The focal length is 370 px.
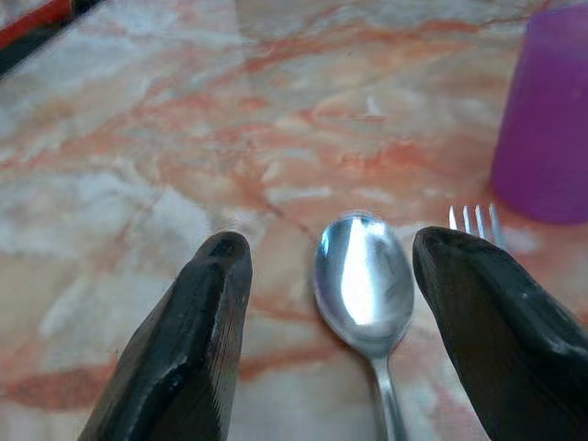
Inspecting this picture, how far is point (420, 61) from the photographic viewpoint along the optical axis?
341 mm

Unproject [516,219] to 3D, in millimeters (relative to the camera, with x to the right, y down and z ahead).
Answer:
(115, 1, 190)

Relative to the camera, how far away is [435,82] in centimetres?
30.7

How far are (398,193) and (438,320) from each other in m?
0.125

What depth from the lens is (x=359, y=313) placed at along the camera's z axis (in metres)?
0.138

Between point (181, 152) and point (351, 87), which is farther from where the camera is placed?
point (351, 87)

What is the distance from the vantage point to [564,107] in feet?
0.478

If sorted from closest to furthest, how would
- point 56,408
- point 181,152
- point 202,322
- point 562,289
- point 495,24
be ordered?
point 202,322
point 56,408
point 562,289
point 181,152
point 495,24

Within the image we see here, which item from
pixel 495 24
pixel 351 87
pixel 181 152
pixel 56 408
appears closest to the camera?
pixel 56 408

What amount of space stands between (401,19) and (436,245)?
1.404 feet

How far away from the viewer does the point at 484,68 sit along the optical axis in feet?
1.064

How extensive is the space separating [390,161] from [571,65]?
105mm

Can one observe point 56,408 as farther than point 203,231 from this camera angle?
No

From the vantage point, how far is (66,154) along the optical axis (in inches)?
10.06

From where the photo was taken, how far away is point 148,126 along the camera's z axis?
0.278m

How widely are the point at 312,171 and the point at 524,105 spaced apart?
0.367ft

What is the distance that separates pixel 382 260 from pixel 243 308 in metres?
0.078

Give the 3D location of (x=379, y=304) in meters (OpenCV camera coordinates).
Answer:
(0.033, 0.033, 0.140)

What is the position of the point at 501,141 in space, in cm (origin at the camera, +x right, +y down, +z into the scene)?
(10.7, -3.8, 18.9)

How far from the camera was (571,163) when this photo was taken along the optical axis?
0.516 feet

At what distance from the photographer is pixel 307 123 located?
0.268 metres

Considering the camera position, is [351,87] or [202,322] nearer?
[202,322]

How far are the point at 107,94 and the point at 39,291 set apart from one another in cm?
21.4
